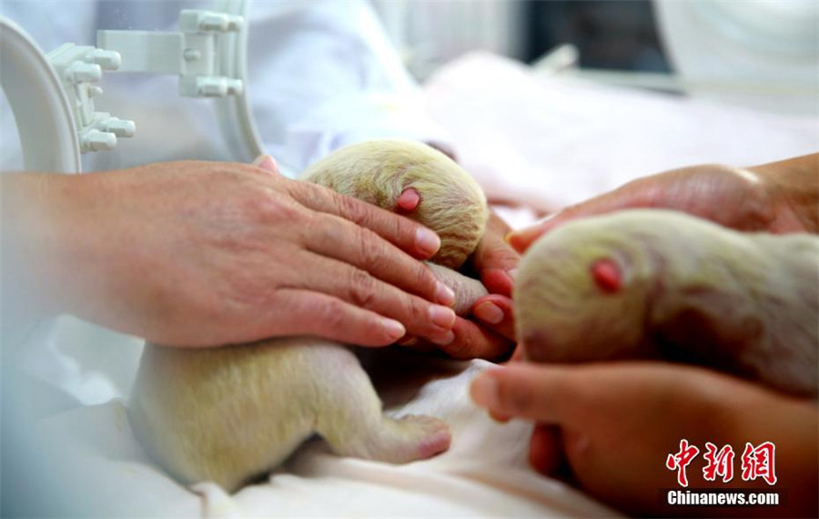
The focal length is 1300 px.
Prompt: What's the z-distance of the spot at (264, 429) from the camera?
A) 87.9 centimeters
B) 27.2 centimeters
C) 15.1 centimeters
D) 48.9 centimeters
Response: D) 48.9 centimeters

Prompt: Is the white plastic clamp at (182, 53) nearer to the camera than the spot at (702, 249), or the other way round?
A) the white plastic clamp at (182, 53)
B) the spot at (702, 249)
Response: B) the spot at (702, 249)

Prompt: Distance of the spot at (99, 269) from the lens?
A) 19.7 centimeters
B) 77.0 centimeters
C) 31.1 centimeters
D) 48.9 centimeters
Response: D) 48.9 centimeters

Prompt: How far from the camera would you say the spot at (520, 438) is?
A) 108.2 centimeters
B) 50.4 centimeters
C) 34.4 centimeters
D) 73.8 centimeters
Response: B) 50.4 centimeters

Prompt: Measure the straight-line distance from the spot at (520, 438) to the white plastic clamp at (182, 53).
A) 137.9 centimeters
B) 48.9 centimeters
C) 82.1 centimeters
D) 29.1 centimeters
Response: D) 29.1 centimeters

